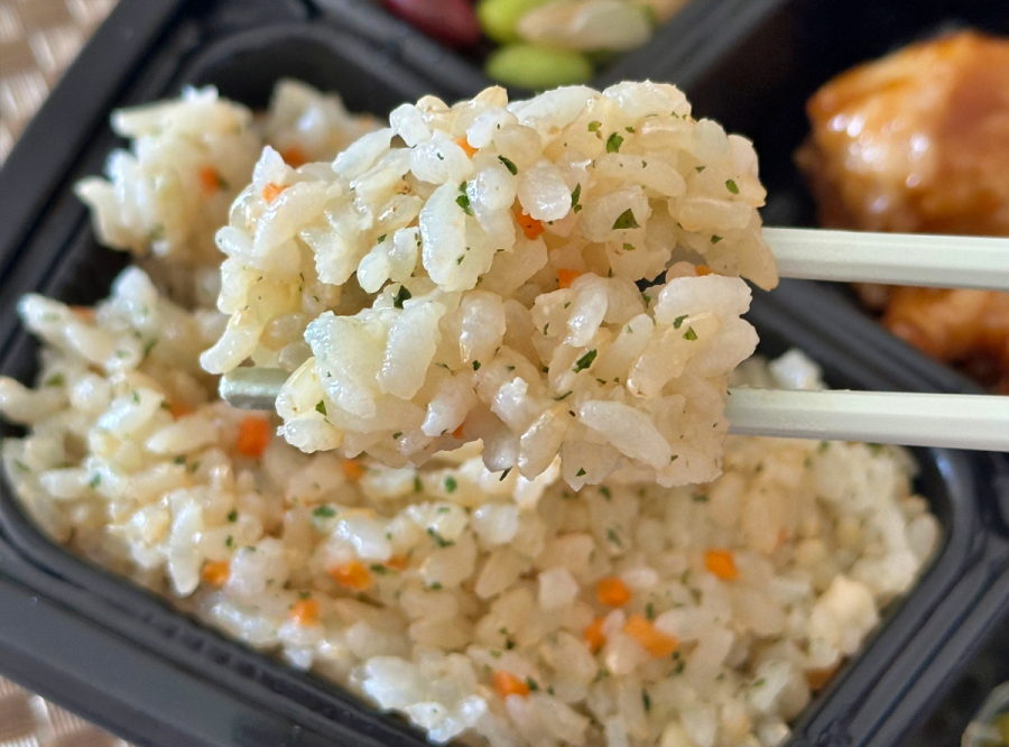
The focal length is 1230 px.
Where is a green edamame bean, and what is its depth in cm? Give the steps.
Pixel: (537, 66)
Opposite edges: (487, 64), (591, 70)
Span in pixels = sqrt((591 - 487)^2 + (70 - 64)^2) = 104 px
Real span ≈ 1.3 cm
Distance = focal length * real span / span in pixels = 1230 * 1.3 / 104 = 15.4 cm
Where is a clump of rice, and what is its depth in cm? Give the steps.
Pixel: (507, 285)
Opposite edges: (220, 298), (771, 267)
Span in pixels = sqrt((771 - 220)^2 + (298 - 267)^2) = 552 px
Real span ≈ 4.2 cm
Distance = focal length * real span / span in pixels = 1230 * 4.2 / 552 = 9.4 cm
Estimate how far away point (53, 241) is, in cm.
13.4
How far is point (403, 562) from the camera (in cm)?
12.0
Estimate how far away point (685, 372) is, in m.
0.09
